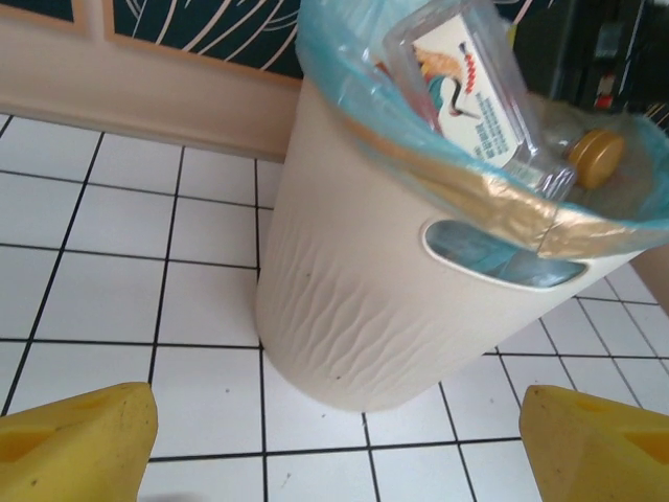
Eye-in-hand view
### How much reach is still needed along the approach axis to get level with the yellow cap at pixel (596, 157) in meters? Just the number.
0.207

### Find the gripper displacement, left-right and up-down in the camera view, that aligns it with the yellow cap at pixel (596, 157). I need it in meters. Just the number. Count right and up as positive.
0.174, 0.008

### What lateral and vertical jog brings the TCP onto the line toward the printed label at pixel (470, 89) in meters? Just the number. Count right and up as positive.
0.067, 0.054

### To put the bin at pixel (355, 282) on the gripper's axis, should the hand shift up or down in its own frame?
down

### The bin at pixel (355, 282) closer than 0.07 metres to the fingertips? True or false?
false

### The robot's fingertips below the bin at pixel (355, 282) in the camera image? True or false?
true

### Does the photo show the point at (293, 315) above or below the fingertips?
above

